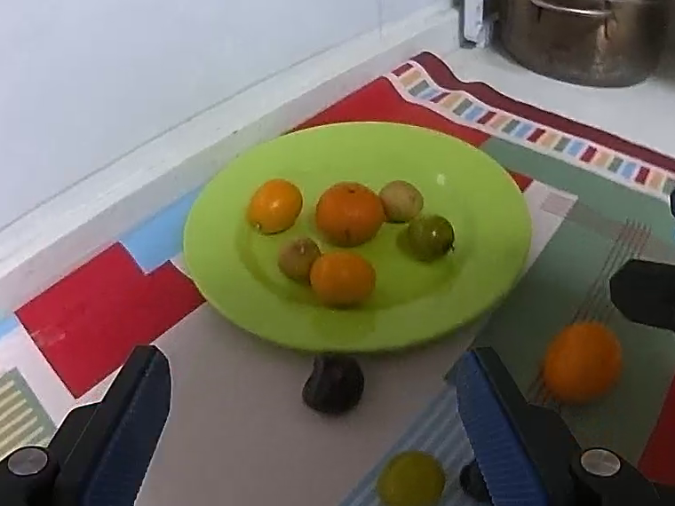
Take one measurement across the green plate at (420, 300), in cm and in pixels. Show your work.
True size ~ 21.1 cm
Opposite edges: (184, 237), (529, 237)
Apparent size = 529 - 184 = 345 px
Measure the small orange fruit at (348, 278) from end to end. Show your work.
True size ~ 3.5 cm
Opposite edges: (309, 278), (375, 278)
Apparent size = 375 - 309 = 66 px
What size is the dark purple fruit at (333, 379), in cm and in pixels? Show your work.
True size ~ 2.8 cm
Opposite edges: (333, 354), (333, 414)
Apparent size = 414 - 354 = 60 px
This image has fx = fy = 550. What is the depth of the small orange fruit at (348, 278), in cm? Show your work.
Depth = focal length * true size / apparent size = 550 * 3.5 / 66 = 29.2 cm
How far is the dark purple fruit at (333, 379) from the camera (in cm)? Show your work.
Depth = focal length * true size / apparent size = 550 * 2.8 / 60 = 25.7 cm
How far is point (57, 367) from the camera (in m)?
0.284
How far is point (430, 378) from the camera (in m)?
0.262
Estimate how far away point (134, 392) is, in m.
0.093
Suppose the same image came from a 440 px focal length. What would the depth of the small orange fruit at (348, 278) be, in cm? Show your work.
Depth = focal length * true size / apparent size = 440 * 3.5 / 66 = 23.3 cm
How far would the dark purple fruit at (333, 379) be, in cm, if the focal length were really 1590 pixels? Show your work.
Depth = focal length * true size / apparent size = 1590 * 2.8 / 60 = 74.2 cm
